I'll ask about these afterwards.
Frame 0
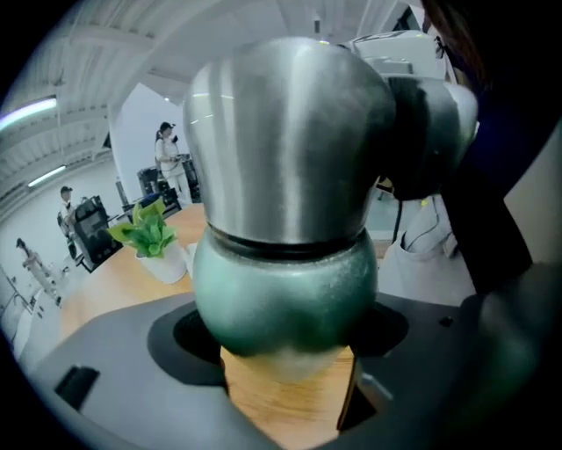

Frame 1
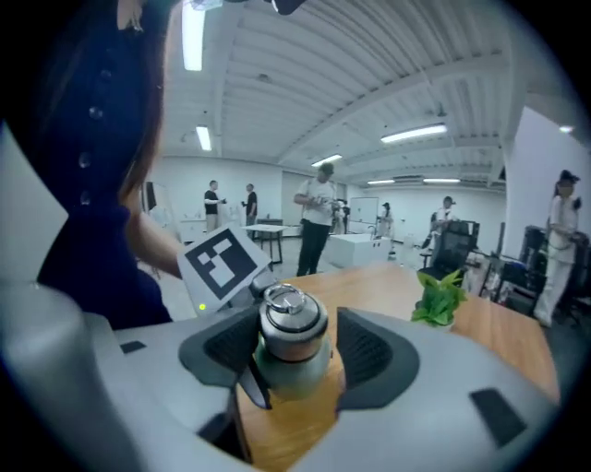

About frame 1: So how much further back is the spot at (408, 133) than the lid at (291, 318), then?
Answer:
59.4 inches
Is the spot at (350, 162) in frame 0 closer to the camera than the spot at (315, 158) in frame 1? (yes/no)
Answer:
Yes
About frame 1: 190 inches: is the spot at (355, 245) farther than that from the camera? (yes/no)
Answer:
No
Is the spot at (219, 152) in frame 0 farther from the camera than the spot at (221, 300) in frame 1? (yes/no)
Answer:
No
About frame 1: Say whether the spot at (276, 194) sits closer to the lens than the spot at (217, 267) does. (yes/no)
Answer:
No
